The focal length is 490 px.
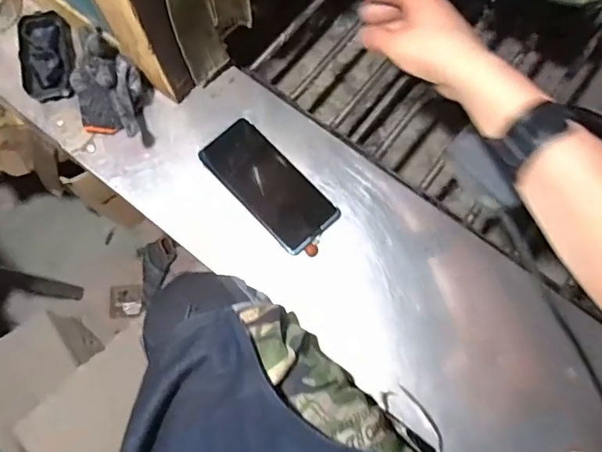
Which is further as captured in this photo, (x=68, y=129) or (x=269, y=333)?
(x=68, y=129)

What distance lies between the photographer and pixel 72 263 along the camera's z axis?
1.202 metres

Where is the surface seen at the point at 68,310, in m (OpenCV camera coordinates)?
(-0.546, 0.197, 1.140)

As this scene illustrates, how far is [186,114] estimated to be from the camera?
57.6 centimetres

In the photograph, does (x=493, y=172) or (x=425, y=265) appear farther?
(x=425, y=265)

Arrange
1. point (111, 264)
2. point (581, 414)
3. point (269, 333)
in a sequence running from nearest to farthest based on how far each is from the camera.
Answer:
point (269, 333) < point (581, 414) < point (111, 264)

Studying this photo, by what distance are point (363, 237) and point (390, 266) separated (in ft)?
0.140

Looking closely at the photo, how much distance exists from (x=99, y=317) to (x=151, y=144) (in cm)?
71.5

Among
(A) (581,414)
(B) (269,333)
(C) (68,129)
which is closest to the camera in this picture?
(B) (269,333)

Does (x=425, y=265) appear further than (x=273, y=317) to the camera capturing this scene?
Yes

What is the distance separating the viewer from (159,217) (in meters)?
0.537

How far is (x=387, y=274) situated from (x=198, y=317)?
207mm

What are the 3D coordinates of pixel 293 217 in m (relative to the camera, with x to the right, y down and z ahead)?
(-0.008, -0.010, 0.522)

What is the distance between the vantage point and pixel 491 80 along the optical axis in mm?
395

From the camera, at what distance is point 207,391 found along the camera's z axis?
39.8 cm

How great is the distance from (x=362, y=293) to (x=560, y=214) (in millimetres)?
210

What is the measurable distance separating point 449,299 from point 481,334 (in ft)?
0.158

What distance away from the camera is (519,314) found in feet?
1.670

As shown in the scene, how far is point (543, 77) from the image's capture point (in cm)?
74.3

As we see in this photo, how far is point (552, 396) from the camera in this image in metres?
0.487

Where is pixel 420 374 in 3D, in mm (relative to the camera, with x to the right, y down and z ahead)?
(121, 151, 491)

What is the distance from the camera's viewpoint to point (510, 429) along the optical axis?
1.592 feet

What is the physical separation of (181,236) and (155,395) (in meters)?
0.183
